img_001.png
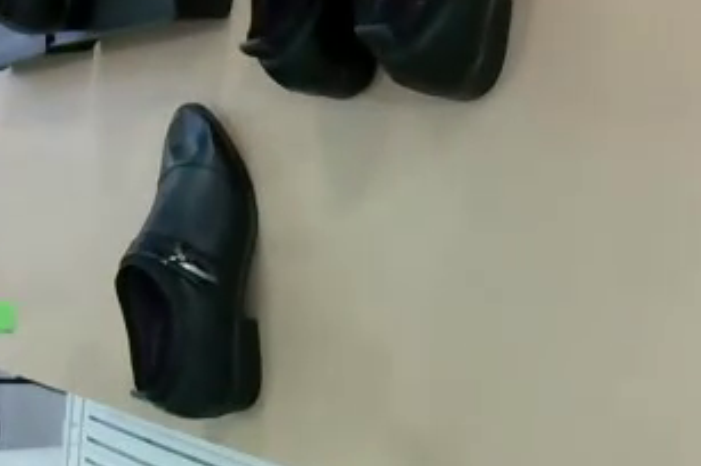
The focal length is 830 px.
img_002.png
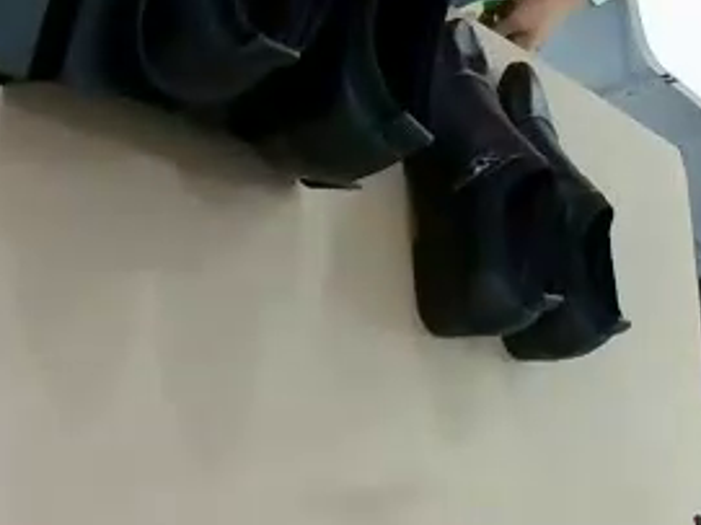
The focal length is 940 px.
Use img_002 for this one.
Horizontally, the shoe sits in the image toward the right.
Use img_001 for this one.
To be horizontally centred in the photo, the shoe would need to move right.
